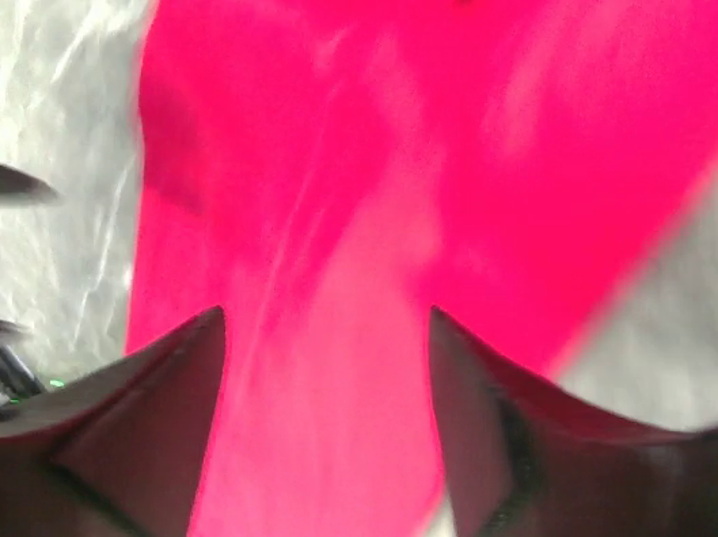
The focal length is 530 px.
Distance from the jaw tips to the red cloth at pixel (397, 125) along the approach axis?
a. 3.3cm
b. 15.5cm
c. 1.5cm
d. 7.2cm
d
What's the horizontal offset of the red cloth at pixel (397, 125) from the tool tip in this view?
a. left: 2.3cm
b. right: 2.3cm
b
